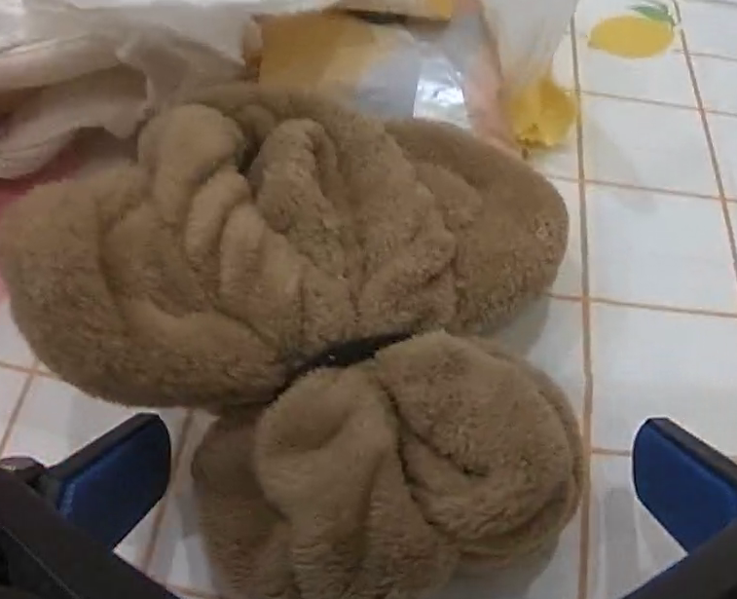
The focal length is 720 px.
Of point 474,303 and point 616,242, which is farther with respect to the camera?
point 616,242

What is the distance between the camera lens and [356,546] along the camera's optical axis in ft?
0.398

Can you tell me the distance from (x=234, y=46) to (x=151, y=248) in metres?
0.078

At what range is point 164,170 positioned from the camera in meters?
0.153

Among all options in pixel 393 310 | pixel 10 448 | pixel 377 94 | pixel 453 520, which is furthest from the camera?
pixel 377 94

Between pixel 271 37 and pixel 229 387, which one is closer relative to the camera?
pixel 229 387

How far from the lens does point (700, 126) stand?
0.240 meters

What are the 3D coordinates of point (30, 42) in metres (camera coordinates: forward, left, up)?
(0.183, 0.096, 0.071)

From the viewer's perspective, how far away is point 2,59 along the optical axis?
0.182 metres

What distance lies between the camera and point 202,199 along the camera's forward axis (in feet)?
0.485

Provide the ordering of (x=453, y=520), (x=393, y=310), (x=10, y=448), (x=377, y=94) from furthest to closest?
(x=377, y=94), (x=10, y=448), (x=393, y=310), (x=453, y=520)

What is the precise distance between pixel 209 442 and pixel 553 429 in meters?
0.069

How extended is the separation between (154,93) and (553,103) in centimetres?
12.7

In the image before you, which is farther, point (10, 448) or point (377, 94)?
point (377, 94)

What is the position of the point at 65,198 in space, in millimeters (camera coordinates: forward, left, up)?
(139, 62, 20)

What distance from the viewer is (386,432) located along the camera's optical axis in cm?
12.7

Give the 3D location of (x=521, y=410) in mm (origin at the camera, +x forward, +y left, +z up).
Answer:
(128, -27, -20)

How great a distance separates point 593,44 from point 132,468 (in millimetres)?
234

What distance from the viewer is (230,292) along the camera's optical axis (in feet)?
0.446

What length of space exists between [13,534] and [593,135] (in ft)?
0.710

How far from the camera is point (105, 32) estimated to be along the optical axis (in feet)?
0.564

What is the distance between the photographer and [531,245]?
0.560 feet

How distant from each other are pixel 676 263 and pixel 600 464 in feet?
0.232
